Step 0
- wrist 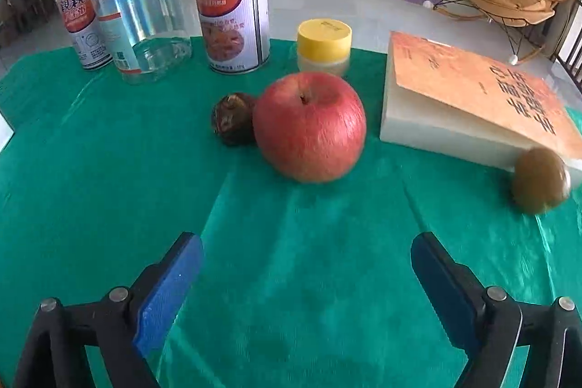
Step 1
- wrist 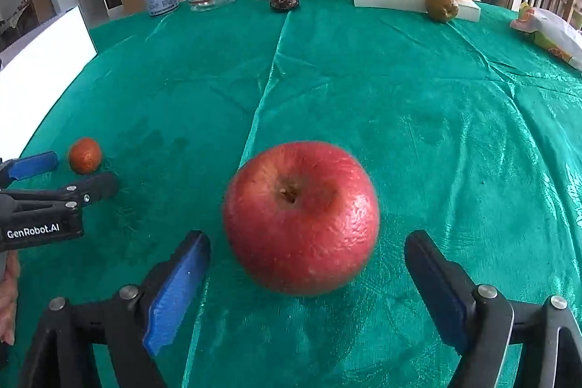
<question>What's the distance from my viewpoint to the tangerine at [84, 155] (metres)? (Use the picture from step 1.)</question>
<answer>0.171</answer>
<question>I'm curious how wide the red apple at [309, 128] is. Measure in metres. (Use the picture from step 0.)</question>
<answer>0.064</answer>
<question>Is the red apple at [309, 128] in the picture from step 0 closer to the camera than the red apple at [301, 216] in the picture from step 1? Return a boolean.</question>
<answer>False</answer>
